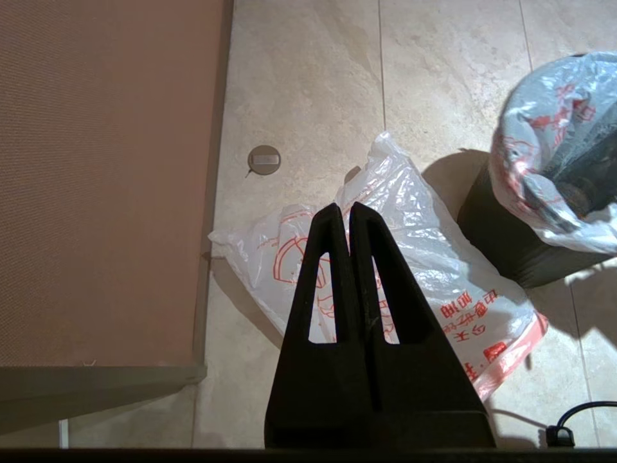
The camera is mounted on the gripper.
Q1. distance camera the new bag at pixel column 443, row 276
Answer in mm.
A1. 587

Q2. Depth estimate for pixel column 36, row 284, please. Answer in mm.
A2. 259

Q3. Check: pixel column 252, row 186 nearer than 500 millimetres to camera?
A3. No

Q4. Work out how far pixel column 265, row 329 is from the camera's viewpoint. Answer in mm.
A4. 653

